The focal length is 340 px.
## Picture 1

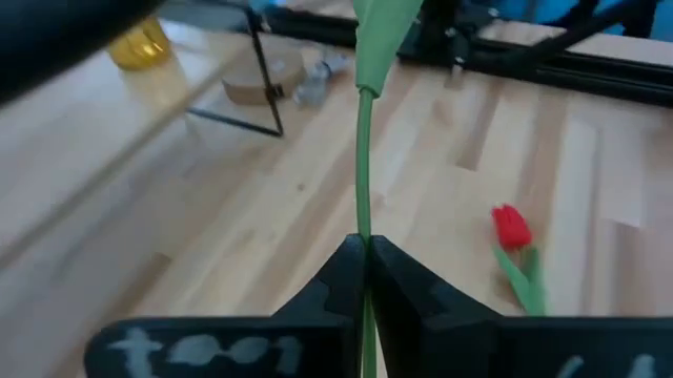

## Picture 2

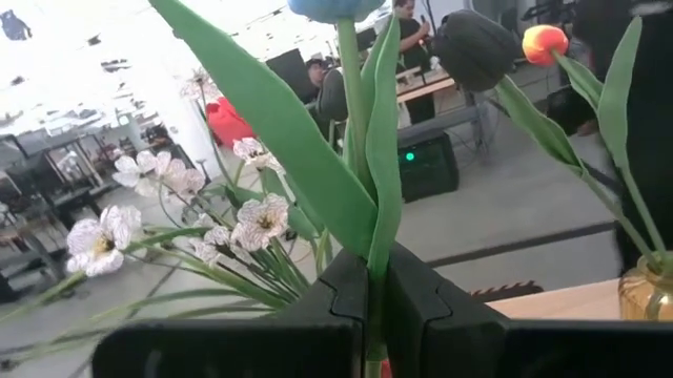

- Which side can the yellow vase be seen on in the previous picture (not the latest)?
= left
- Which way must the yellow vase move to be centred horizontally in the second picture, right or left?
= left
